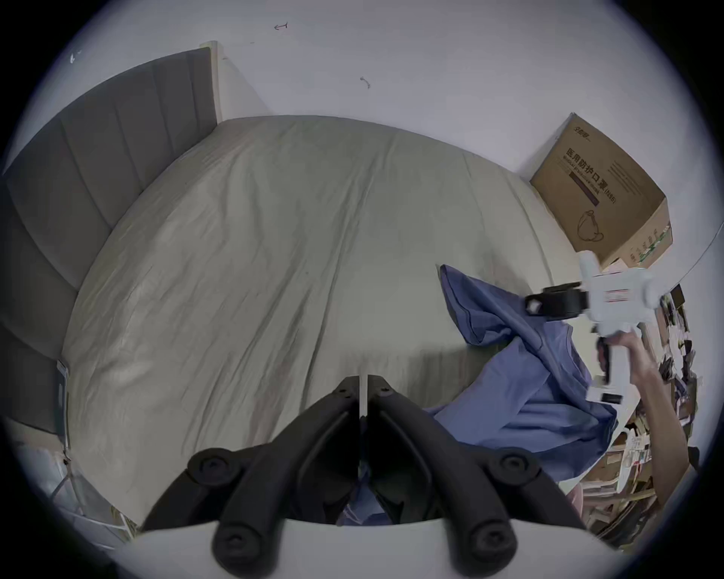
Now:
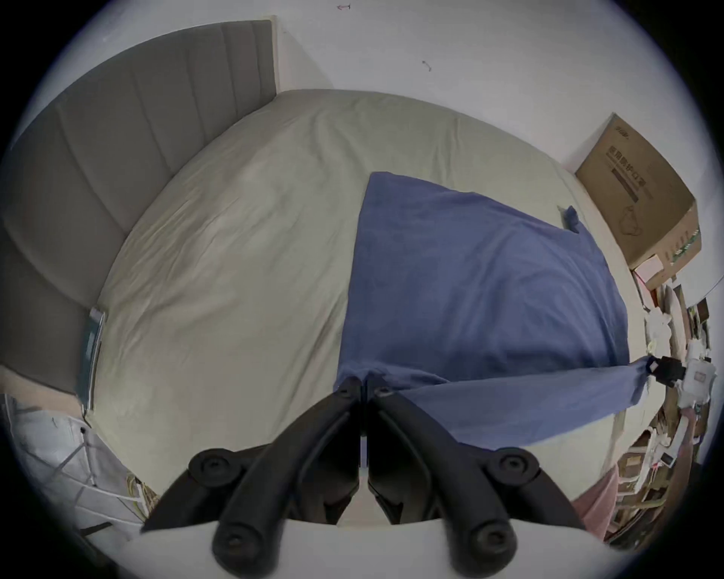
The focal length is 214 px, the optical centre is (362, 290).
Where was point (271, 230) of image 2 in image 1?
[174, 301]
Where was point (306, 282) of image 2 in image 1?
[197, 355]
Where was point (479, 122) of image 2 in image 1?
[420, 138]
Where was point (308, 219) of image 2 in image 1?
[202, 290]
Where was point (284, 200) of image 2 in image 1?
[186, 267]
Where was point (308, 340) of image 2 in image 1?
[200, 407]
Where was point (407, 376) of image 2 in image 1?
hidden
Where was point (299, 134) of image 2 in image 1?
[216, 181]
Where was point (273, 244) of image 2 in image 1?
[175, 316]
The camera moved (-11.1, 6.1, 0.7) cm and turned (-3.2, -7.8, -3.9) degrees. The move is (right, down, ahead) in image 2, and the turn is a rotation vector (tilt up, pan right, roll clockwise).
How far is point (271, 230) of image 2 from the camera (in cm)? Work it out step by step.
Same point in image 1: (174, 301)
Lens distortion: too large to triangulate
Depth by eye: about 24.5 cm
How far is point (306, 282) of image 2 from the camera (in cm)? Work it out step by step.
Same point in image 1: (197, 355)
Lens distortion: too large to triangulate
Depth by eye: about 21.8 cm
